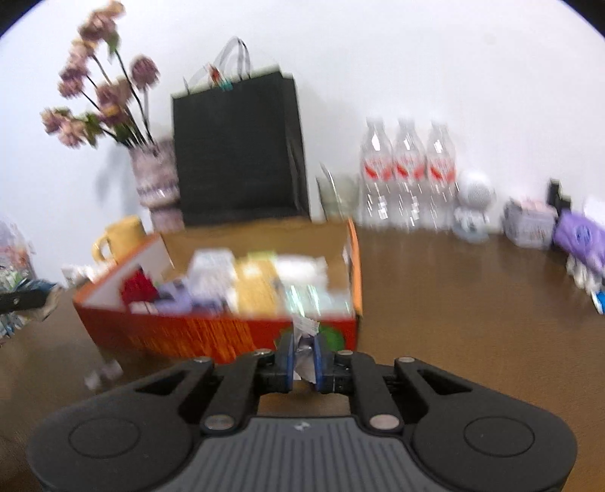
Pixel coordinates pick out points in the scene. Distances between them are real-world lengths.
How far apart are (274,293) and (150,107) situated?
642mm

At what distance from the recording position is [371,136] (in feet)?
1.569

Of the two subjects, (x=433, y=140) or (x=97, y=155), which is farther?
(x=97, y=155)

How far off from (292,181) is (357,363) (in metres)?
0.424

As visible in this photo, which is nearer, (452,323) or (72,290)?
(452,323)

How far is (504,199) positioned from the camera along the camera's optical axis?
0.487 meters

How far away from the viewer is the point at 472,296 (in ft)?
1.057

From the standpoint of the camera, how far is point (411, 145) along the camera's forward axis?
1.505ft

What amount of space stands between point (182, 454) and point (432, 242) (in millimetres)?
519

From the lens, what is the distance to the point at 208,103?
44.3 cm

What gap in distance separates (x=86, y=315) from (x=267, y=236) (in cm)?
28.4

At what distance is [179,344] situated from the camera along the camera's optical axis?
249mm

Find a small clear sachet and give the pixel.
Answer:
(305, 340)

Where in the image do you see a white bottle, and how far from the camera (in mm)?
(212, 271), 352 mm

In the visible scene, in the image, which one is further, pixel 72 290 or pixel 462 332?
pixel 72 290

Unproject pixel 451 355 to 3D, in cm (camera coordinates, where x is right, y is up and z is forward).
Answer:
(14.8, -8.2, 24.5)

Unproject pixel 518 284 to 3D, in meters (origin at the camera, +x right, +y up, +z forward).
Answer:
(0.323, -0.018, 0.331)

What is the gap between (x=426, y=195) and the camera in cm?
49.3

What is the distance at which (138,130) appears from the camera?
47.1 cm
